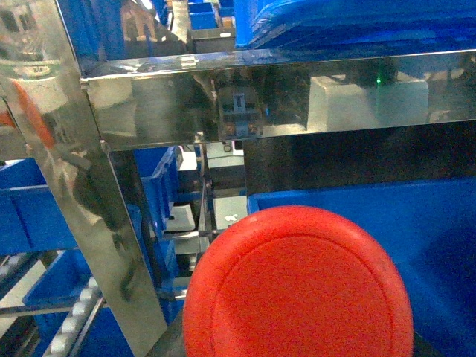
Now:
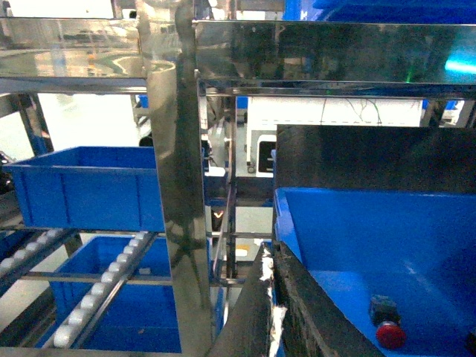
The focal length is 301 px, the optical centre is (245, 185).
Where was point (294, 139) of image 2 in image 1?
[261, 142]
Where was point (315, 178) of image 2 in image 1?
[289, 179]
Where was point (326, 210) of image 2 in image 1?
hidden
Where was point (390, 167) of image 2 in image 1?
[366, 161]
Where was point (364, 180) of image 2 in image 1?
[340, 176]
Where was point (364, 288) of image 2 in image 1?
hidden
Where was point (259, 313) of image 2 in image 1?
on the gripper
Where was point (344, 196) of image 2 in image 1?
[321, 197]
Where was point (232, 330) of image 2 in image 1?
on the gripper
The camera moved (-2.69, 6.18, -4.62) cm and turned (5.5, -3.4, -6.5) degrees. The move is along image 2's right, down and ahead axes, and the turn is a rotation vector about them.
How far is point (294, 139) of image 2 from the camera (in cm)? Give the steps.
In image 1: (261, 142)
Lens distortion: small
Without the rotation = (261, 142) rotated by (-5.5, 3.4, 6.5) degrees = (282, 174)
Shift in y = 174 − 139 = 35 px
Pixels from centre = 174 − 185 = -11 px
Depth = (focal length × move down − pixels from centre × move ahead) / shift = (301 × 6.18 − (-11) × (-4.62)) / 35 = (1860.18 − 50.82) / 35 = 1809.36 / 35 = 51.7 cm
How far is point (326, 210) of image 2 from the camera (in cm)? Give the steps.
In image 1: hidden, so can't triangulate
Depth ≈ 52.9 cm
